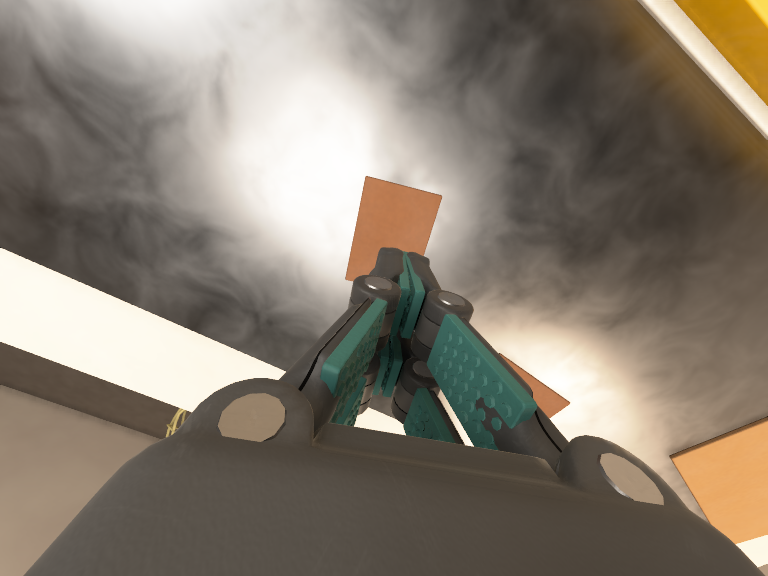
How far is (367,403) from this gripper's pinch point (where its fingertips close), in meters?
0.044

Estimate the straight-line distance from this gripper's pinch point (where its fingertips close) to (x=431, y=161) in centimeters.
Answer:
15.9

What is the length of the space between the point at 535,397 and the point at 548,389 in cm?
1.8

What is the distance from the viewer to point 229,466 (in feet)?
0.094

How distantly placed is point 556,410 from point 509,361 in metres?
0.109

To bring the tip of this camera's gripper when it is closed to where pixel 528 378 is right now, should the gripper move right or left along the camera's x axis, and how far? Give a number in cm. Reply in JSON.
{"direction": "right", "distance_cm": 16.9}

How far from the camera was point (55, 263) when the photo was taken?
267mm

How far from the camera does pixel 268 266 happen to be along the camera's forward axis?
26.8 cm

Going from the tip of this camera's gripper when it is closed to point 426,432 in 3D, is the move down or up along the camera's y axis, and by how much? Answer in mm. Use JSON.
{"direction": "down", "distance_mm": 34}

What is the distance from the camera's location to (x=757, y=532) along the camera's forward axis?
464 mm

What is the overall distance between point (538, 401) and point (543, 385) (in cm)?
2.6

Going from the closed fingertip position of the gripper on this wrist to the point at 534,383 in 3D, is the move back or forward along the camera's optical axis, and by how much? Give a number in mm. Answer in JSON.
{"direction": "forward", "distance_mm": 198}

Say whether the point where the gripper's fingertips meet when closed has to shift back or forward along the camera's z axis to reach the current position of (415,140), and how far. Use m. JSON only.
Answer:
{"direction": "forward", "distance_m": 0.094}

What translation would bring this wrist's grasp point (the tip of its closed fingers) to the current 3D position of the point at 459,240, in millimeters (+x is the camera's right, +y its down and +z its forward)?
(68, -56, 129)

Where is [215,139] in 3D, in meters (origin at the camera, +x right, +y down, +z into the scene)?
(-0.139, -0.122, 0.222)

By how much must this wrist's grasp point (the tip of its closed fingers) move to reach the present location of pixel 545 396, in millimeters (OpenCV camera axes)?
(196, 124, 207)

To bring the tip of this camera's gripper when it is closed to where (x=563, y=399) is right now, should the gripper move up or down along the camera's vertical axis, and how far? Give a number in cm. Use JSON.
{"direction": "down", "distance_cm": 12.9}

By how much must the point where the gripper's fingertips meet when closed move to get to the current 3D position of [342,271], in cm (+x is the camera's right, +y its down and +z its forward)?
(-4.6, -2.7, 14.2)

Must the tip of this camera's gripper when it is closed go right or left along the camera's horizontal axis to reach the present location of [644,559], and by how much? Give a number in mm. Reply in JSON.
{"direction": "right", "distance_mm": 24}

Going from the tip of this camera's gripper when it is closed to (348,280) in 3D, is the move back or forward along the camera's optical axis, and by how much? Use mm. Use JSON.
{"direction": "forward", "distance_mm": 143}
